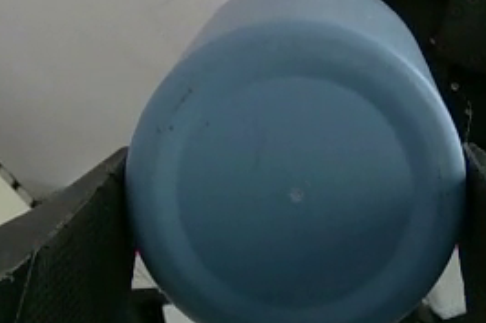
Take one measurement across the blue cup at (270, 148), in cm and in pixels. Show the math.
Real span ≈ 5.9 cm
Opposite edges: (171, 73), (437, 275)
Span in the image = √((437 - 171)² + (275 - 73)²) = 334 px
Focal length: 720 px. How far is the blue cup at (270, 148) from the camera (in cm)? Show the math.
Distance from the camera = focal length × real span / span in the image = 720 × 5.9 / 334 = 12.7 cm
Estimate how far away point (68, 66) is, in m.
0.78
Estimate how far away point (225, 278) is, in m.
0.13
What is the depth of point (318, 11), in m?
0.13
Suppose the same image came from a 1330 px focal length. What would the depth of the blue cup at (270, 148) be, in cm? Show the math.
Distance from the camera = focal length × real span / span in the image = 1330 × 5.9 / 334 = 23.5 cm
